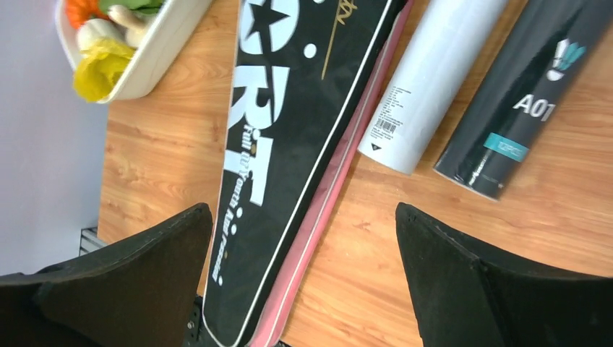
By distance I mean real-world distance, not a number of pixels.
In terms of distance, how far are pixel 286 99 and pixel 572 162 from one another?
0.295m

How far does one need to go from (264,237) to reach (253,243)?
0.067ft

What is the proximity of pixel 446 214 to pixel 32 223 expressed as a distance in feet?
2.553

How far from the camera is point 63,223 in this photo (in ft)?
2.243

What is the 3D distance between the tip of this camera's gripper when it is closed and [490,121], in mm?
214

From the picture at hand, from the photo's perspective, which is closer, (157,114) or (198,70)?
(198,70)

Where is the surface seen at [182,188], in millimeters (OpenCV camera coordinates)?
(-215, 29, 551)

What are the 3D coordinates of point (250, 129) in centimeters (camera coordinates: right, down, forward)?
(-6.7, -5.5, 39.6)

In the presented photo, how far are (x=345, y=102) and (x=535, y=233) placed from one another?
23.2 centimetres

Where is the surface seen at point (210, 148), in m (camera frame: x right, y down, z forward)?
(-0.154, -0.039, 0.516)

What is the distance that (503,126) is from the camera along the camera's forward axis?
0.261 m

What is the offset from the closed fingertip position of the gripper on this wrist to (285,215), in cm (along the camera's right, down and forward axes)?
(-1.5, 3.3, 22.0)

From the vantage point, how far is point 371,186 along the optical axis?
38.4 cm

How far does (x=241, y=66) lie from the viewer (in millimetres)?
410

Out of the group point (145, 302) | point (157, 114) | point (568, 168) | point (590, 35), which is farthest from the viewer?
point (157, 114)

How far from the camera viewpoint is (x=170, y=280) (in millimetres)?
104

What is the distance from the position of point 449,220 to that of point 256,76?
285 mm

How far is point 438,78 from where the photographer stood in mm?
292

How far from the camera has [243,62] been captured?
0.407 meters

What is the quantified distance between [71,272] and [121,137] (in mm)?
665

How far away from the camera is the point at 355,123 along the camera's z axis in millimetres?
368

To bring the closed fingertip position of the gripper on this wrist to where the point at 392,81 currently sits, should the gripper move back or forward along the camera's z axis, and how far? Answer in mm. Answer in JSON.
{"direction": "forward", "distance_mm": 164}

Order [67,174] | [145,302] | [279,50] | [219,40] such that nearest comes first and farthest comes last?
1. [145,302]
2. [279,50]
3. [219,40]
4. [67,174]

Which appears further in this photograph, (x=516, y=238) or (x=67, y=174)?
(x=67, y=174)

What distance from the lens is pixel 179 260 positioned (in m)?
0.111

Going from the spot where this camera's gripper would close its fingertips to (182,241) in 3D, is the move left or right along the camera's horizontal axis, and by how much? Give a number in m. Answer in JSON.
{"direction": "left", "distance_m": 0.039}

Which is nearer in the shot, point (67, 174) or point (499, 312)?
point (499, 312)
